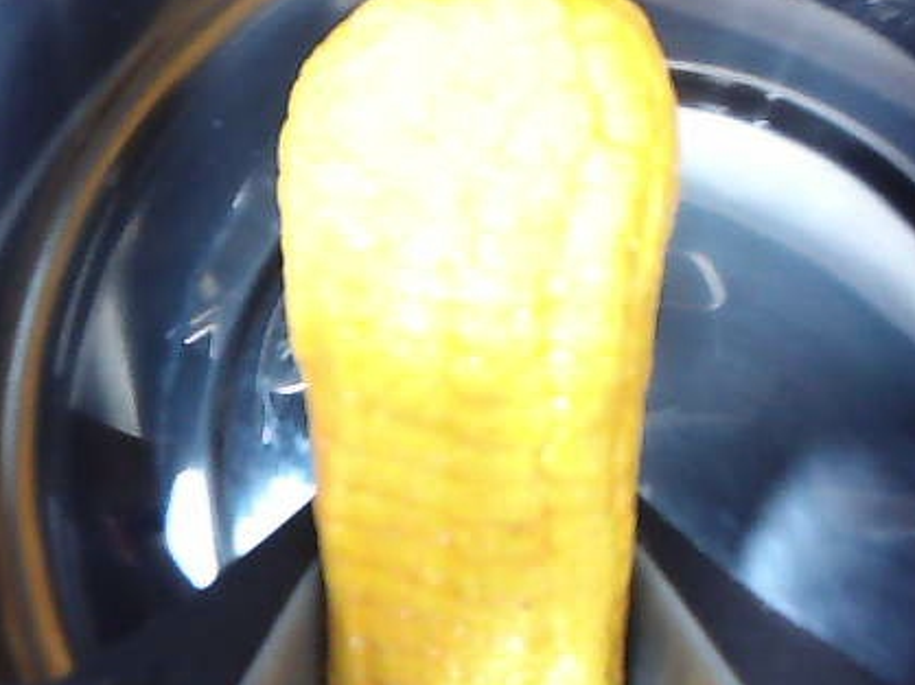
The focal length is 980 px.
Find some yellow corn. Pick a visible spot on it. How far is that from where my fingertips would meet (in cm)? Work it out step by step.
Where the fingertips would meet: pixel (495, 555), depth ≈ 12.3 cm
Yellow corn: pixel (482, 390), depth ≈ 9.1 cm
Ahead = object depth - fingertip depth = 9.1 - 12.3 = -3.2 cm
Right of the fingertips ≈ -0.1 cm
Down from the fingertips ≈ -2.3 cm
Straight-line distance = √(ahead² + right² + down²) = √((-3.2)² + (-0.1)² + (-2.3)²) = 3.9 cm
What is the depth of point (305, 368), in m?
0.097
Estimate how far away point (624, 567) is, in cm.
10.5
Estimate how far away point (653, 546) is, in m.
0.110
